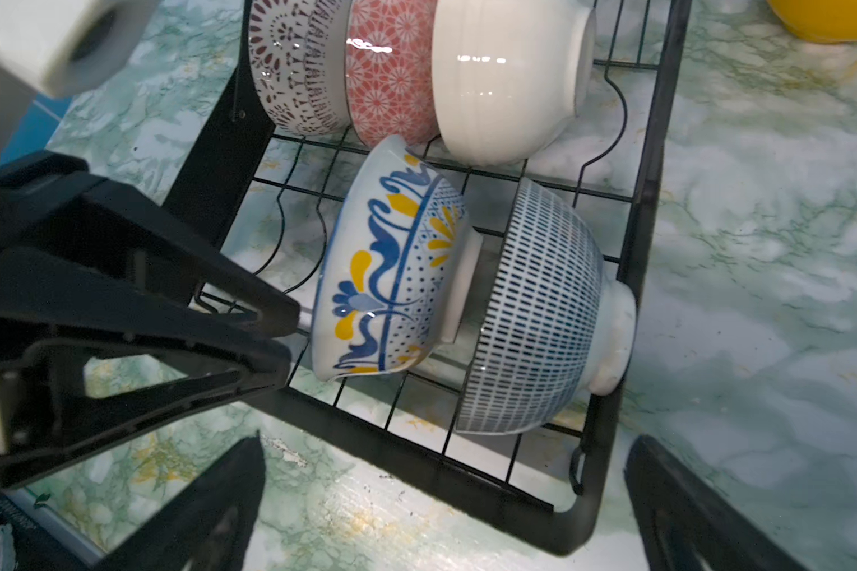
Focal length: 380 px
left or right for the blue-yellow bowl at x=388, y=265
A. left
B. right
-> A
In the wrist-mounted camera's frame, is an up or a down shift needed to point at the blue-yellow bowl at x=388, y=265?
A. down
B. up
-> B
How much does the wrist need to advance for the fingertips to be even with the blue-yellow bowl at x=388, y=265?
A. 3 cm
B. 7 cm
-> B
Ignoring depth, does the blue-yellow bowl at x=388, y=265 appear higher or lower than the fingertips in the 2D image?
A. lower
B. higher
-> B
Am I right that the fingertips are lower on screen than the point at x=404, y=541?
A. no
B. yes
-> A
